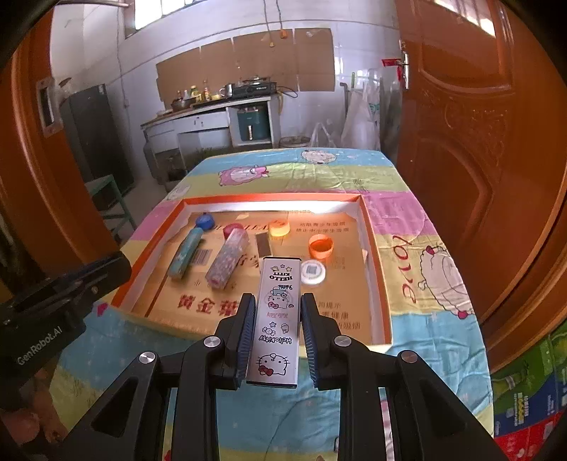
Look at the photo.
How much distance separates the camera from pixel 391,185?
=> Around 39.4 cm.
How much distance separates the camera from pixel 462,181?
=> Around 44.4 cm.
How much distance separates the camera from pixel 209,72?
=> Around 156.1 cm.
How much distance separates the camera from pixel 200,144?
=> Around 188.2 cm.
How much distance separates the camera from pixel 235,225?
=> Around 30.5 cm.
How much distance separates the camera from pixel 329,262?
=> Around 25.2 cm.
